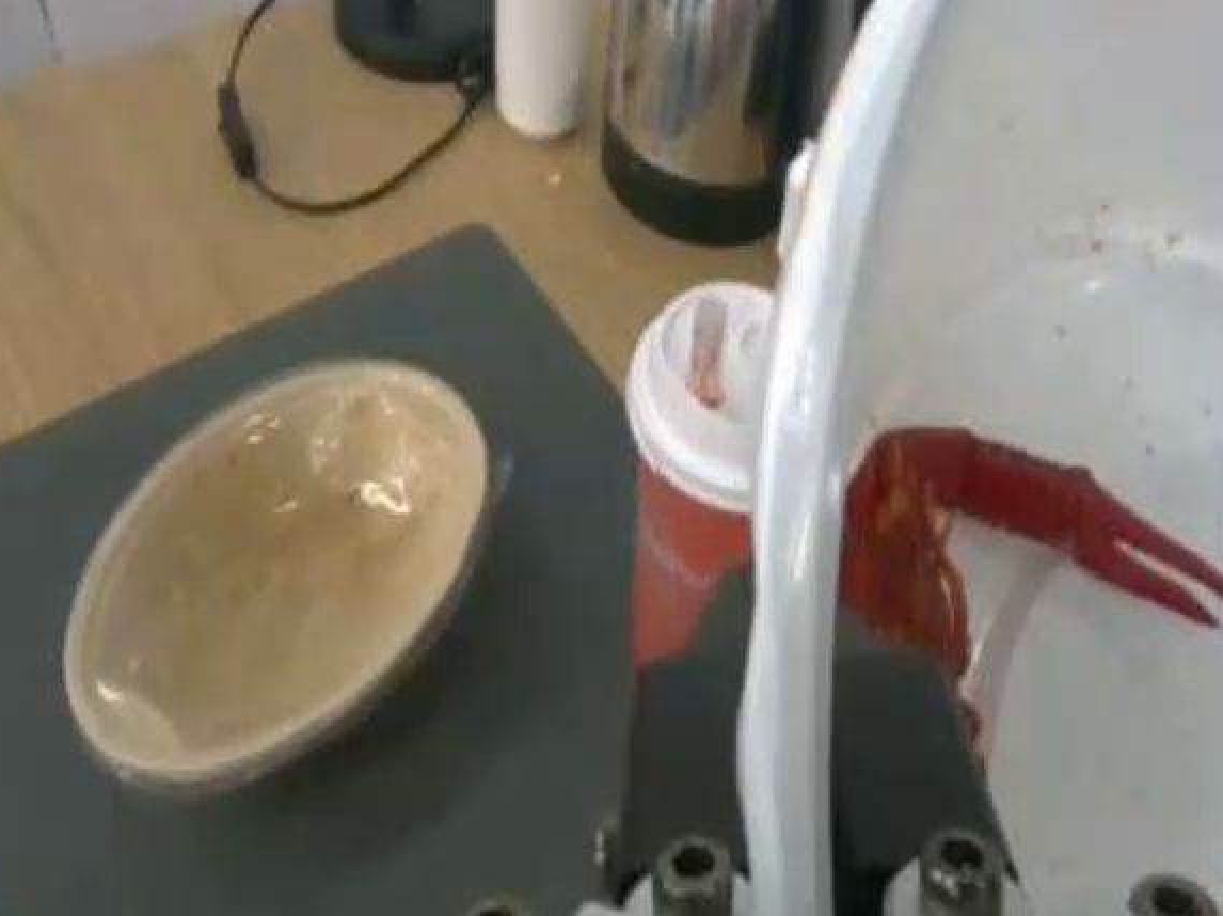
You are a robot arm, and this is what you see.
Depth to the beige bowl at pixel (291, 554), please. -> Somewhere near 54.1 centimeters.
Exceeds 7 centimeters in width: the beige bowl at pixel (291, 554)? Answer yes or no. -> Yes
